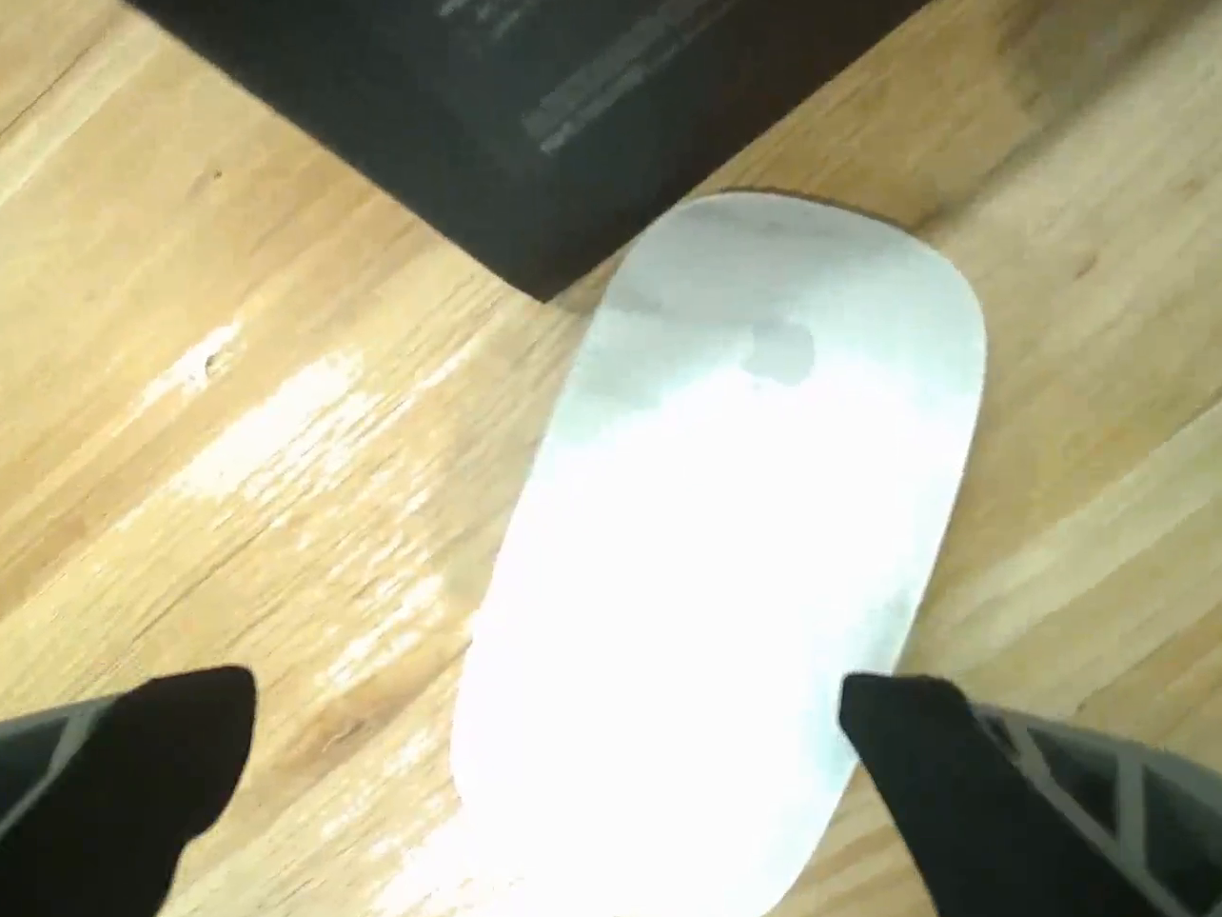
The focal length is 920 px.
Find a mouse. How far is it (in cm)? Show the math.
Position in the image: (719, 568)
Endpoints: (589, 885), (852, 210)
Apparent size = √((852 − 589)² + (885 − 210)²) = 724 px
Real size ≈ 11.0 cm
Depth = focal length × real size / apparent size = 920 × 11.0 / 724 = 14.0 cm
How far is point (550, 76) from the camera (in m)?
0.094
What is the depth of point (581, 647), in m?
0.134
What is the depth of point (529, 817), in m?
0.140
